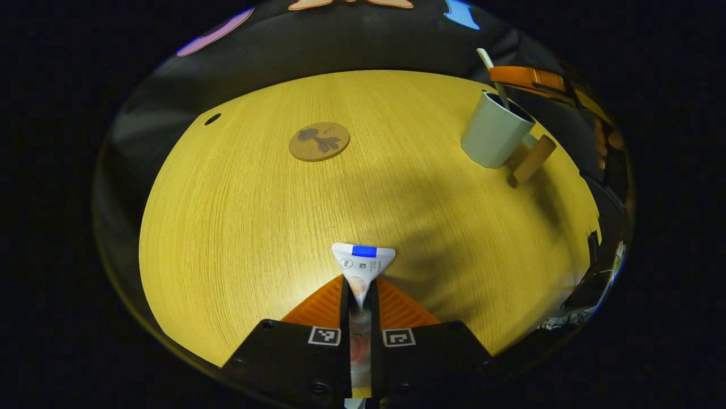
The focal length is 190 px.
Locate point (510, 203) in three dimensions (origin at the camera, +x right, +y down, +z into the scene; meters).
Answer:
(0.190, -0.005, 0.178)

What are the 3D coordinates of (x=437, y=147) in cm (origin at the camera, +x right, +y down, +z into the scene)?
(9.7, -8.8, 21.5)

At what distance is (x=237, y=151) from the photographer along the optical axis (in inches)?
8.90

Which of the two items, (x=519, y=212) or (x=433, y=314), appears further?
(x=519, y=212)

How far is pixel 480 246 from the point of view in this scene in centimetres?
15.2

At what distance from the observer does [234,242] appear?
0.156 meters

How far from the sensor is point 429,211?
0.566 feet

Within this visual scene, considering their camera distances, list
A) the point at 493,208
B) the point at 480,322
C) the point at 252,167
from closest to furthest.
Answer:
the point at 480,322, the point at 493,208, the point at 252,167

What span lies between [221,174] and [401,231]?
0.263m

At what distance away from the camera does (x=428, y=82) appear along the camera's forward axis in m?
0.383

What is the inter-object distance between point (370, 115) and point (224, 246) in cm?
28.9

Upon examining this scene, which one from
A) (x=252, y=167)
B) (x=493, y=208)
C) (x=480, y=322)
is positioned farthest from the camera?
(x=252, y=167)

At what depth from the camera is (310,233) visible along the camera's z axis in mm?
163

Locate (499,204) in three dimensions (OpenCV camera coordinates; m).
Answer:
(0.165, -0.004, 0.176)

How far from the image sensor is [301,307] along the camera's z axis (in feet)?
0.303

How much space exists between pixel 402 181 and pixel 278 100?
0.359 m

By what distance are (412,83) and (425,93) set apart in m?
0.084

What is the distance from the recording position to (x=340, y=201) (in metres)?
0.179

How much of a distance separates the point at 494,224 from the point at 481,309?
0.104 meters

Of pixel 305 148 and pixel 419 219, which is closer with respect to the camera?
pixel 419 219

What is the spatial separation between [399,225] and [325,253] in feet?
0.239

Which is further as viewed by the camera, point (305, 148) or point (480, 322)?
point (305, 148)

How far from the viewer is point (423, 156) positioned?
207 millimetres
